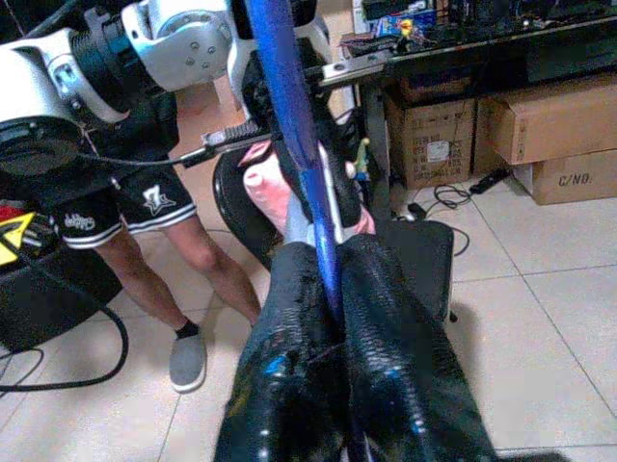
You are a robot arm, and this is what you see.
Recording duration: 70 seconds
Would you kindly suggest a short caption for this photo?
Robot arm in a cluttered workshop
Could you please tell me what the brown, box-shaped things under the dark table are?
Cardboard boxes
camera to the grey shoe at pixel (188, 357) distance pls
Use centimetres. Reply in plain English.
I'd estimate 116.0 cm.
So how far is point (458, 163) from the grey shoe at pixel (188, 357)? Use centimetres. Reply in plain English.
The distance is about 133.8 cm.
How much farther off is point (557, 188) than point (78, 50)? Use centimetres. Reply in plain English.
Just about 113.1 cm.
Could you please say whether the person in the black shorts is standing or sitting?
The person in the black shorts is standing.
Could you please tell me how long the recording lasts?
The recording lasts 70 seconds.
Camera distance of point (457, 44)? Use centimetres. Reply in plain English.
The depth is 116.6 cm.
